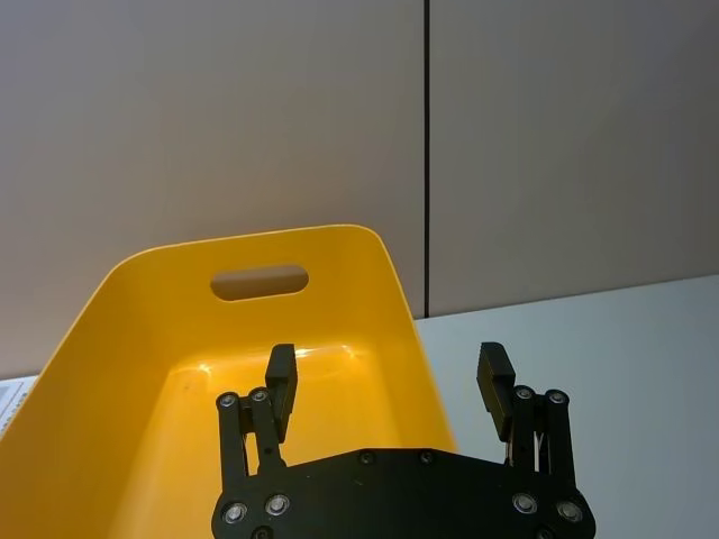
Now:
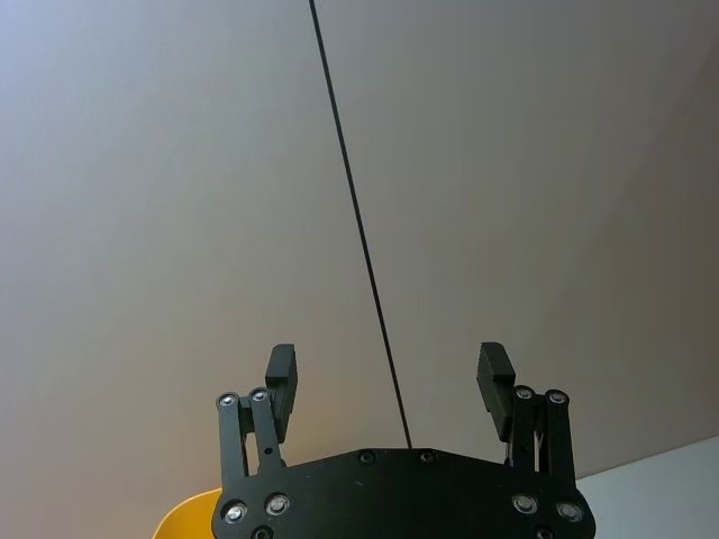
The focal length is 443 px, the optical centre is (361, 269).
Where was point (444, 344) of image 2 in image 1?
[502, 94]
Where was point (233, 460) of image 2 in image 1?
on the gripper
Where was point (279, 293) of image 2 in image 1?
out of view
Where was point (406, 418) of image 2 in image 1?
[430, 190]
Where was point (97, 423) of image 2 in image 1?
[12, 133]
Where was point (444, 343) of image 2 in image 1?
[503, 92]
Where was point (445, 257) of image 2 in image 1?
out of view
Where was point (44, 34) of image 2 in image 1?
out of view
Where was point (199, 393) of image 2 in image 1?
[158, 111]
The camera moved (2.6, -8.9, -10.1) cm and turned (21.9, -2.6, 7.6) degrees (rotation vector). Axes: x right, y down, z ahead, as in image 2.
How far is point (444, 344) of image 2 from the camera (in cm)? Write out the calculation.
Same point in image 1: (502, 94)
Lens distortion: small
Corrected for the turn = (502, 94) rotated by (-21.9, 2.6, -7.6) degrees = (501, 253)
Parallax in y = 253 - 344 = -91 px
Pixels from centre = 253 - 269 = -16 px
Depth = (focal length × move down - pixels from centre × move ahead) / parallax = (443 × (-8.9) - (-16) × (-10.1)) / (-91) = (-3942.7 - 161.6) / (-91) = -4104.3 / (-91) = 45.1 cm
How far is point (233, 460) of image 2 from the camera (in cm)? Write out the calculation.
Same point in image 1: it moves with the camera, so can't triangulate
Depth ≈ 13.3 cm
